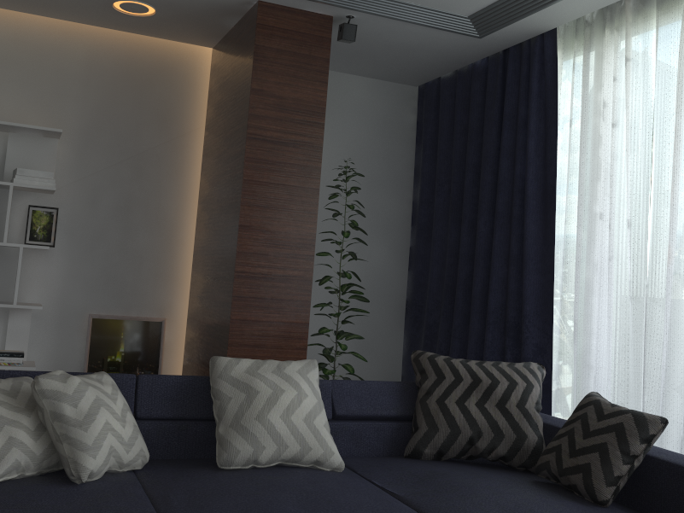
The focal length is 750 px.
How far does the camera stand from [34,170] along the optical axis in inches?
176

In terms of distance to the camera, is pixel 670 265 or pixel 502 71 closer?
pixel 670 265

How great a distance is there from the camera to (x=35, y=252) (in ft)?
15.5

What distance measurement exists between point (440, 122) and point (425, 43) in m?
0.80

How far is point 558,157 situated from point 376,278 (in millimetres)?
1752

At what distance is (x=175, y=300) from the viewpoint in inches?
200

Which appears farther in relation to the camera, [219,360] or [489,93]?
[489,93]

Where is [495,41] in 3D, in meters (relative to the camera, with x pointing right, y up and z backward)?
(0.93, 1.31, -4.55)

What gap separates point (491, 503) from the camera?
258 cm

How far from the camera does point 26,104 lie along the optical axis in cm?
469

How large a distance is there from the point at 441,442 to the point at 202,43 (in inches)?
123

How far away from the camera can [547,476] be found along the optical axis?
116 inches

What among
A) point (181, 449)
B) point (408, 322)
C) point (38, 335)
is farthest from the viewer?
point (408, 322)

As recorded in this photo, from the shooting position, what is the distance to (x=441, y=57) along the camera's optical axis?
493cm

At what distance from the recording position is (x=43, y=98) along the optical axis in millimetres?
4726

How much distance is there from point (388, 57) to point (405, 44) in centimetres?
30

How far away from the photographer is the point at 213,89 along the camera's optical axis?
490cm

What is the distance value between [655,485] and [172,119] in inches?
144

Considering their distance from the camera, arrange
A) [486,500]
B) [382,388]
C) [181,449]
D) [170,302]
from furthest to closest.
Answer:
[170,302], [382,388], [181,449], [486,500]

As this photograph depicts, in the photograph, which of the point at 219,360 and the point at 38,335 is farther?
the point at 38,335

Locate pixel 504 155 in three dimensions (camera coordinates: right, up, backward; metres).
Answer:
(0.99, 0.62, -4.62)

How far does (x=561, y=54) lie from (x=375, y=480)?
2.70m

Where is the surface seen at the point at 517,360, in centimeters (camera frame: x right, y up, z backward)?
(102, -60, -448)
